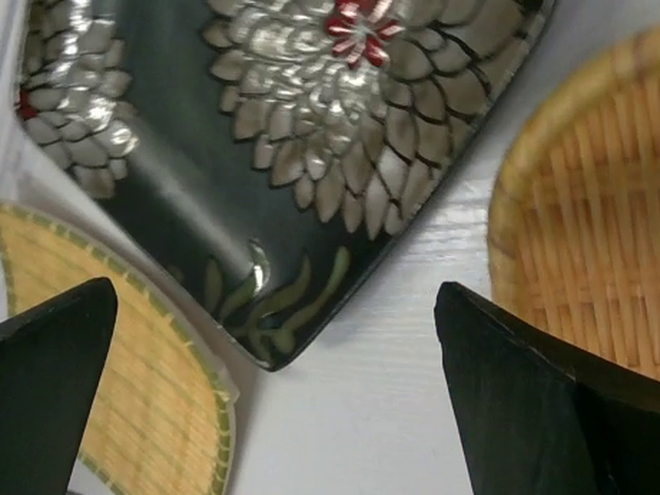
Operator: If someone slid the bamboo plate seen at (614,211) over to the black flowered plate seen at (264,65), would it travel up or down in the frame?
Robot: up
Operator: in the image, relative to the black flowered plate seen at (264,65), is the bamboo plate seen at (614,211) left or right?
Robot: right
